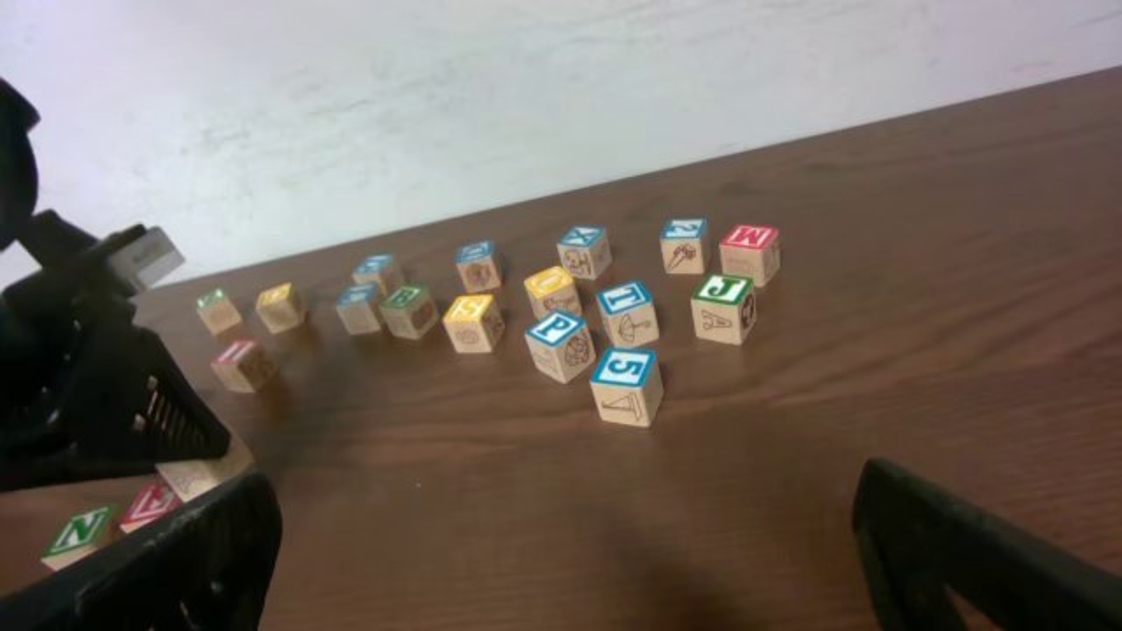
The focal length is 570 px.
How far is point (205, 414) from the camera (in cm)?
29.8
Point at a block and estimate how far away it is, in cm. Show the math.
Location: (624, 377)
Edge pixels: (624, 424), (628, 348)
Apparent span = √((628 − 624)² + (424 − 348)²) = 76 px
Real span ≈ 4.1 cm
Distance = focal length × real span ÷ apparent span = 570 × 4.1 ÷ 76 = 30.8 cm
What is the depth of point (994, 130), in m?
0.484
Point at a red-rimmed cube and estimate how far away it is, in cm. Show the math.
Location: (749, 246)
Edge pixels: (721, 255), (779, 255)
Apparent span = 779 − 721 = 58 px
Real span ≈ 3.8 cm
Distance = focal length × real span ÷ apparent span = 570 × 3.8 ÷ 58 = 37.3 cm
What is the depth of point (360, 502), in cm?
32.1
